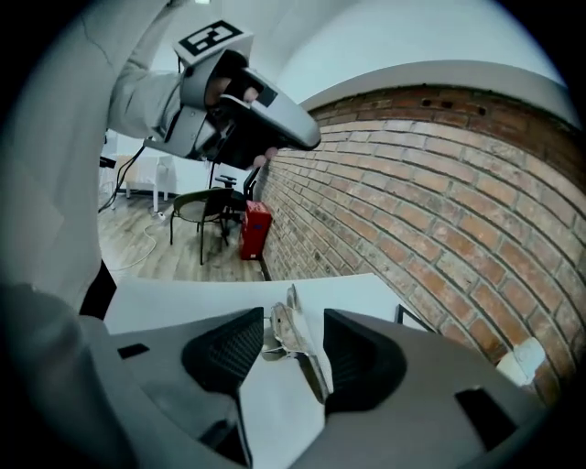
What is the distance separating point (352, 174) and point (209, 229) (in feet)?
5.498

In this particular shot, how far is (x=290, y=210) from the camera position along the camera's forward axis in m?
0.968

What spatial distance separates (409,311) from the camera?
26.2cm

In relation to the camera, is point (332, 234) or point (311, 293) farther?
point (332, 234)

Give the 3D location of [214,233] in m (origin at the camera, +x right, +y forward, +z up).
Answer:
(-0.947, 1.560, 0.062)

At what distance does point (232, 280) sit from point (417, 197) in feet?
4.114

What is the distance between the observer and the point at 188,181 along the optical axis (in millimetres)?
1924

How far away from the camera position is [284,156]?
3.952 ft

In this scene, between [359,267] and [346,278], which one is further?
[359,267]

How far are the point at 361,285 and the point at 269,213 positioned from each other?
1.040m

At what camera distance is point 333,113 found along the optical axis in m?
0.645

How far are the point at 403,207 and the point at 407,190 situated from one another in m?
0.054

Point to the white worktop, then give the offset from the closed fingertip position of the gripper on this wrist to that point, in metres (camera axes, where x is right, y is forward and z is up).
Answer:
(174, 294), offset (-0.177, 0.062, -0.035)

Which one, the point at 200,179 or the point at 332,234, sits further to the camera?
the point at 200,179

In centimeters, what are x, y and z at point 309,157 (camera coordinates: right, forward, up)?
(11.0, 83.3, 53.5)

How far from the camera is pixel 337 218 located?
586mm

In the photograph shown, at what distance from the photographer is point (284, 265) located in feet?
3.191

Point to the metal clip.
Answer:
[286,331]

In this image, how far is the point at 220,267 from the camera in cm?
116.2
